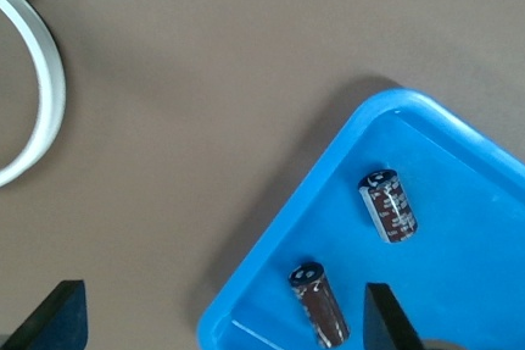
> Which way do you tap the white curved clamp, right or left in this view, to close the gap between it and the capacitors?
Right
> Would it be wrong to say the gripper is to the right of the capacitors in the wrist camera image?
Yes
> As the wrist camera sees it, which direction, right or left, takes the gripper away from contact with the white curved clamp?
Right
> Reading the image line by line, starting at the top like a page of text, which of the white curved clamp or the capacitors comes later?
The capacitors
> Which of the capacitors or the white curved clamp sits with a smaller gap to the image's upper border?
The white curved clamp
